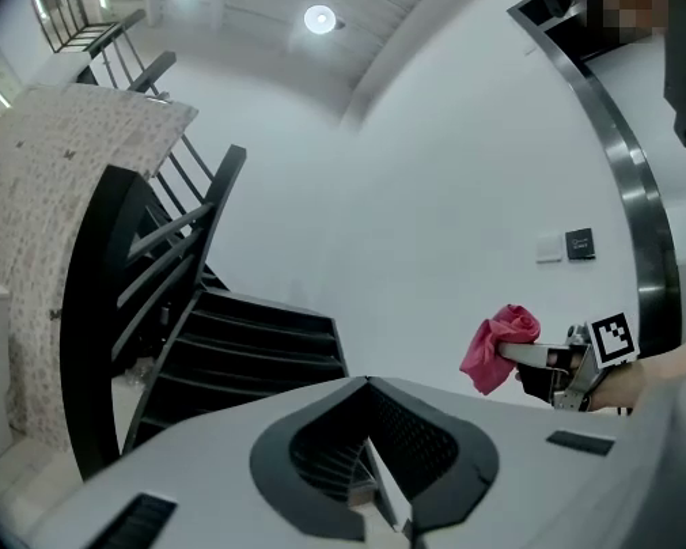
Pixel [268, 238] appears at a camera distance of 2.67 metres.
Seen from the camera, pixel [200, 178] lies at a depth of 1.96 metres.
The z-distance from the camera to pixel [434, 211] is 1.01 metres.
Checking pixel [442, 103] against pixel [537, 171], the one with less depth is pixel [537, 171].
